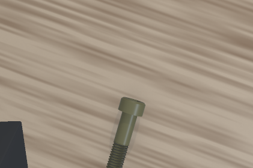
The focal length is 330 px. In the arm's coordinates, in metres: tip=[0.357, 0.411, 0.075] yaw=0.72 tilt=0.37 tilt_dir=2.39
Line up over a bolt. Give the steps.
Bolt: pixel (122, 140)
Where the gripper would land: (136, 113)
Gap right in the image: about -0.009 m
Gap up in the image: about -0.016 m
Image right, in the arm's axes = (cos(yaw), sin(yaw)) = (cos(0.72), sin(0.72)) = (0.752, 0.659)
Image up, in the arm's axes = (-sin(yaw), cos(yaw)) = (-0.659, 0.752)
Move = gap right * image right + gap up * image up = -0.009 * (0.752, 0.659) + (-0.016) * (-0.659, 0.752) = (0.004, -0.018) m
Target = tip + move = (0.357, 0.411) + (0.004, -0.018) = (0.361, 0.393) m
Length of the move = sqrt(0.004^2 + (-0.018)^2) = 0.018 m
Already lined up (within 0.02 m)? 0.018 < 0.02, so yes
